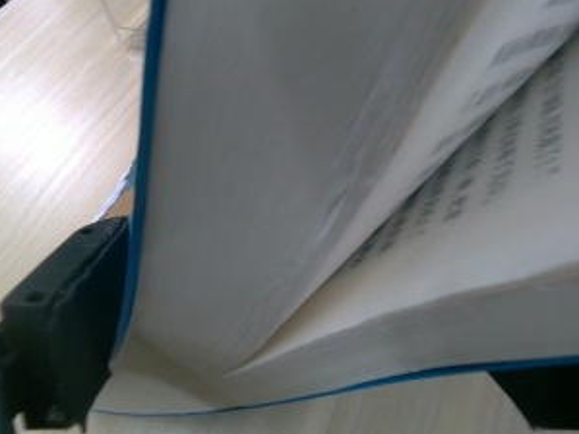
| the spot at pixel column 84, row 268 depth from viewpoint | 0.071 m. |
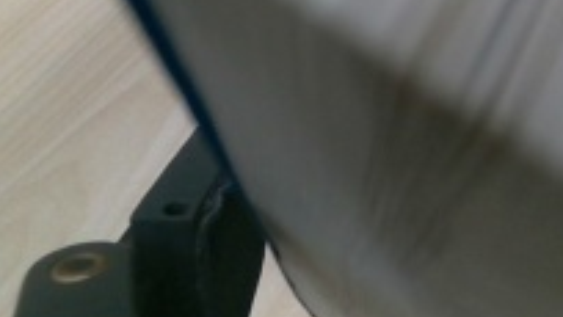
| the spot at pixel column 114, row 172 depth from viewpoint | 0.282 m. |
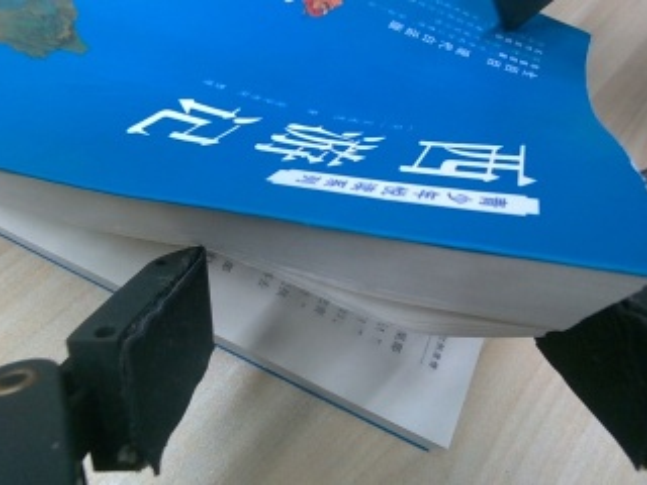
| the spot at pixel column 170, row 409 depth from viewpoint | 0.074 m. |
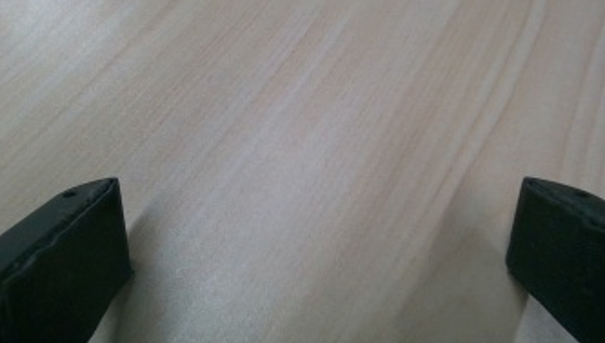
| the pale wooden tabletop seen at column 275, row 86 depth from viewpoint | 0.127 m. |
